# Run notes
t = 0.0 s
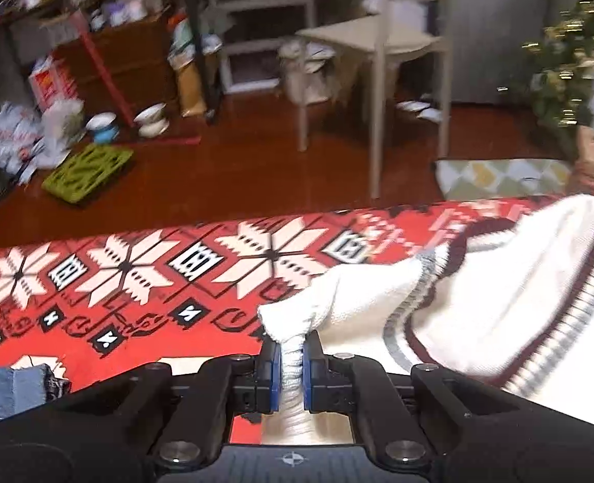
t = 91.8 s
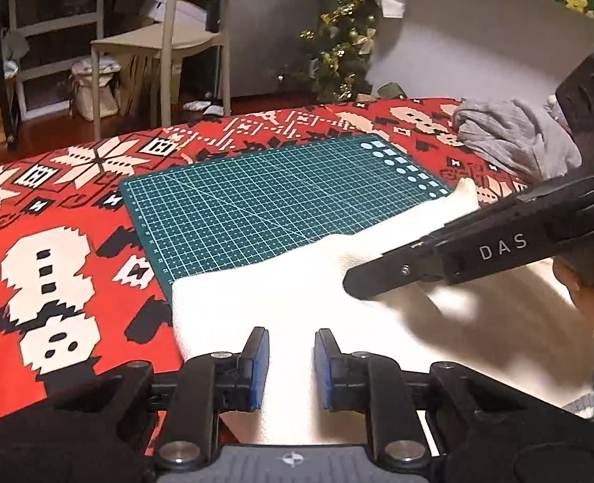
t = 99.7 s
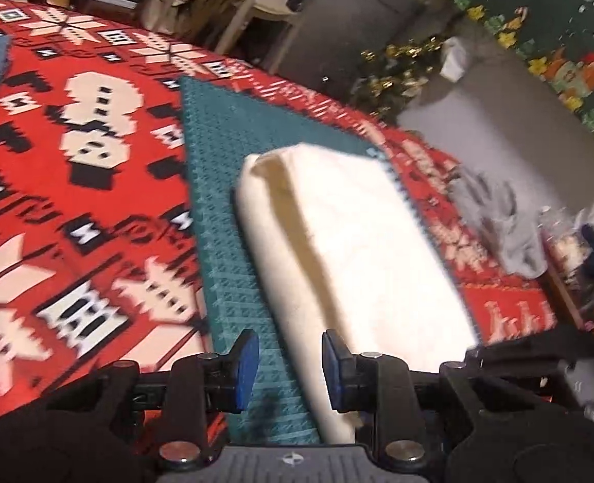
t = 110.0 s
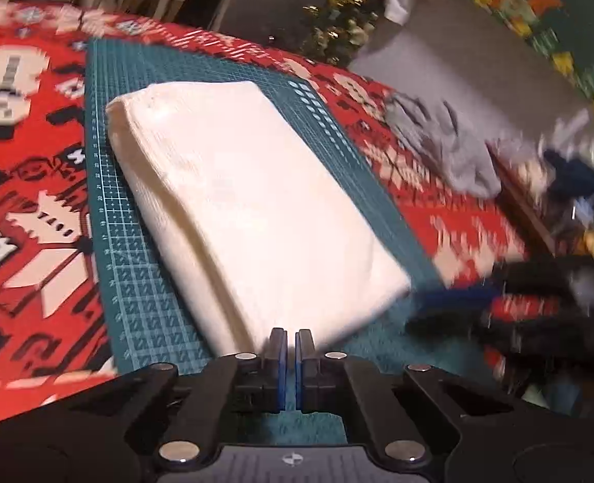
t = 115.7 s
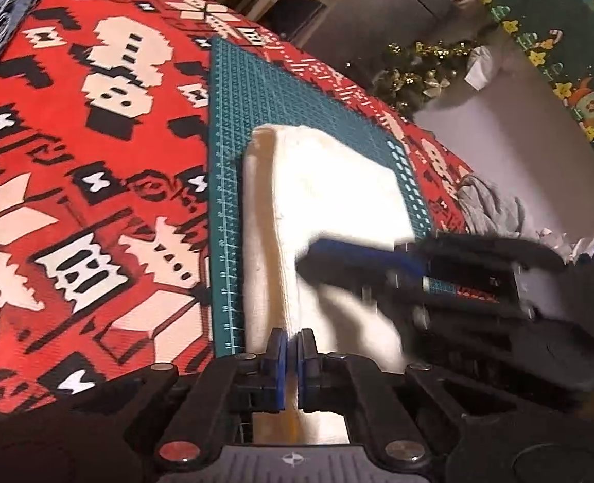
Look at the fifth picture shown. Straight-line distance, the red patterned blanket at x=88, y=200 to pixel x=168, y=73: 14.2 cm.
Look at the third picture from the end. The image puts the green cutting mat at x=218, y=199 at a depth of 27.1 cm.
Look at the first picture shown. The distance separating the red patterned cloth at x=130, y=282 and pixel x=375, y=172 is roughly 87.9 cm.
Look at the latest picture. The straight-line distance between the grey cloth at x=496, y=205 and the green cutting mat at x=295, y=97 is 36.5 cm.
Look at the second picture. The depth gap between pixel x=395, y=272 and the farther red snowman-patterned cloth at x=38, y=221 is 5.7 cm.
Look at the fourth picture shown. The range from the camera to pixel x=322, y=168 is 27.5 cm.
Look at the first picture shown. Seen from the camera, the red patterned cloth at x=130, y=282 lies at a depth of 30.2 cm.
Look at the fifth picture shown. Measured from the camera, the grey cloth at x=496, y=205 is 54.1 cm away.
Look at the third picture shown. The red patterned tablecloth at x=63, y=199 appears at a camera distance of 19.5 cm.
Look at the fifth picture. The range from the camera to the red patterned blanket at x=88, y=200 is 17.4 cm.
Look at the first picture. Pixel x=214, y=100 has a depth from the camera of 152.0 cm.
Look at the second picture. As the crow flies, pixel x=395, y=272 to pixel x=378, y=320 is 2.8 cm.
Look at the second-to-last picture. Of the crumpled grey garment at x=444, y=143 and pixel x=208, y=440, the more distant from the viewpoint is the crumpled grey garment at x=444, y=143.
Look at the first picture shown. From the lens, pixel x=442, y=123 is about 118.1 cm away.
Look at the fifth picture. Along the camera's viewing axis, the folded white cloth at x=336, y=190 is 24.5 cm out.
